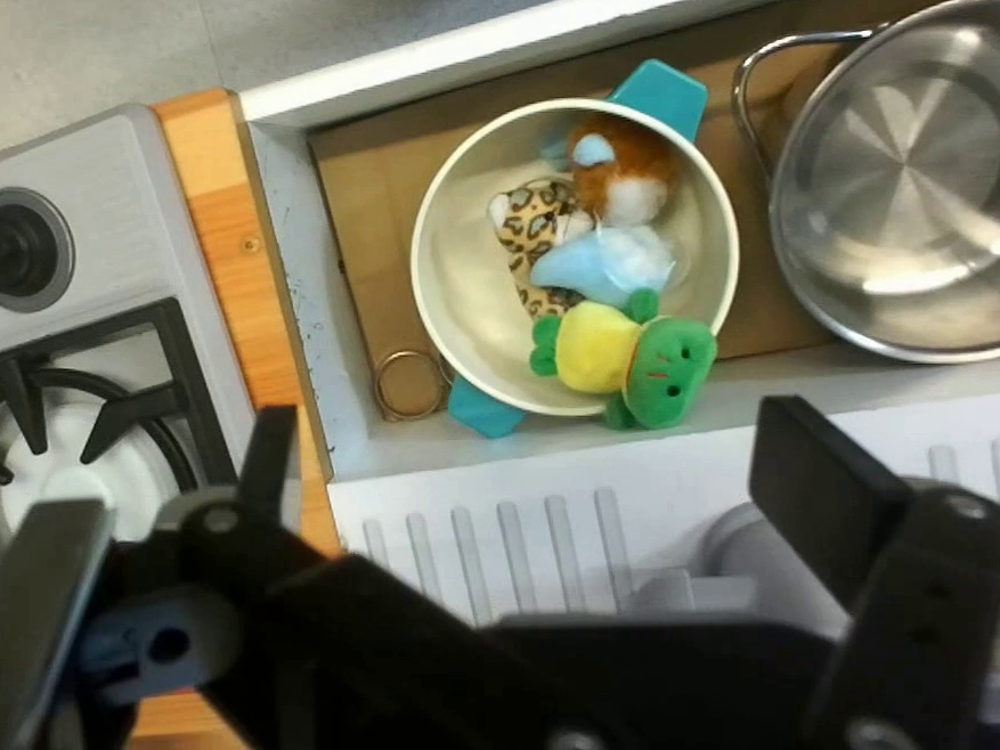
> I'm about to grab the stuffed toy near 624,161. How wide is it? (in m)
~0.042 metres
